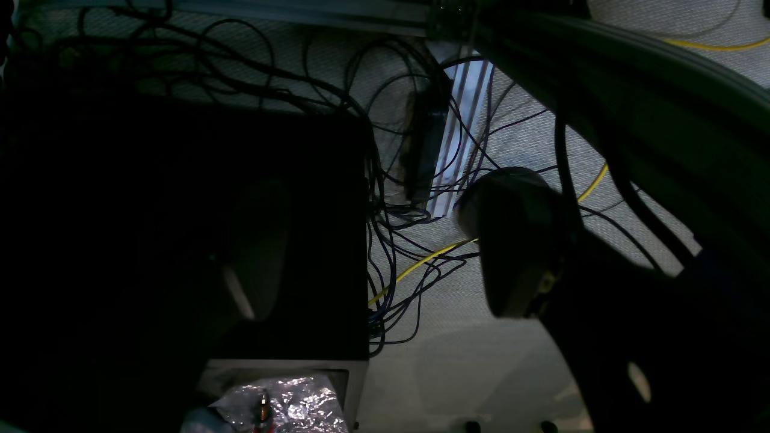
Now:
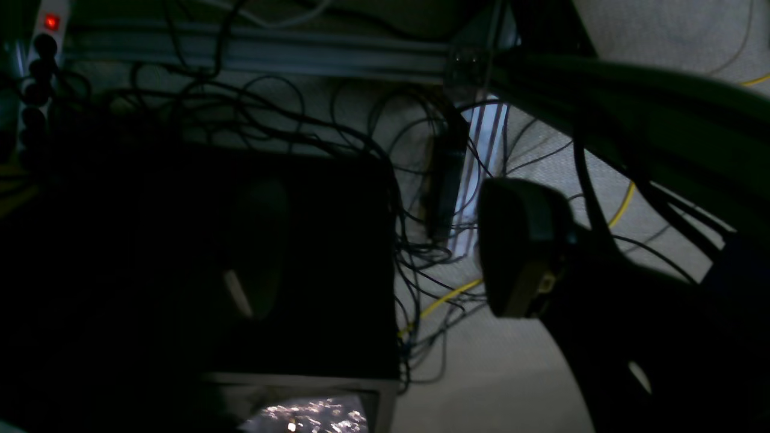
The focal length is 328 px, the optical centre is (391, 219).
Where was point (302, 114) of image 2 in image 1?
[271, 66]
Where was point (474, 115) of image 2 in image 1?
[458, 72]
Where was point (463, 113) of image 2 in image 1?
[446, 69]
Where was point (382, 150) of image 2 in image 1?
[360, 107]
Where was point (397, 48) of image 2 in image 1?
out of view
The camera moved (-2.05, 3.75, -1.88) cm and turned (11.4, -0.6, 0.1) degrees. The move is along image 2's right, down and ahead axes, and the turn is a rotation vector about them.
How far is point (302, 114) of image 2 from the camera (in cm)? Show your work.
In image 1: (271, 66)
Lens distortion: small
Corrected for the turn = (271, 66) rotated by (-11.4, 0.6, -0.1) degrees = (283, 140)
Parallax in y = 140 - 114 = 26 px
Pixels from centre = 140 - 219 = -79 px
Depth = (focal length × move down - pixels from centre × move ahead) / parallax = (328 × 3.75 - (-79) × (-1.88)) / 26 = (1230 - 148.52) / 26 = 1081.48 / 26 = 41.6 cm
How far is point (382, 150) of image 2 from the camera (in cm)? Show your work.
In image 1: (360, 107)
Lens distortion: small
Corrected for the turn = (360, 107) rotated by (-11.4, 0.6, -0.1) degrees = (365, 176)
Parallax in y = 176 - 150 = 26 px
Pixels from centre = 176 - 219 = -43 px
Depth = (focal length × move down - pixels from centre × move ahead) / parallax = (328 × 3.75 - (-43) × (-1.88)) / 26 = (1230 - 80.84) / 26 = 1149.16 / 26 = 44.2 cm
